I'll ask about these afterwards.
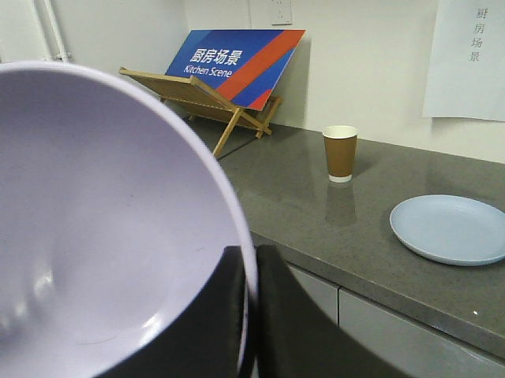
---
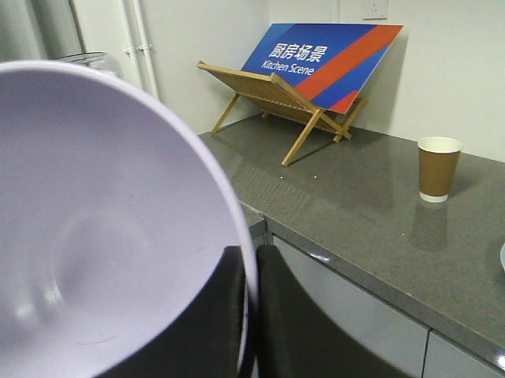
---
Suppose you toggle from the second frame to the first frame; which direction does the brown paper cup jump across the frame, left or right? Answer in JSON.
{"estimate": "left"}

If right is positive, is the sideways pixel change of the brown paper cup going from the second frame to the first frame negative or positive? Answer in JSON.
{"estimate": "negative"}

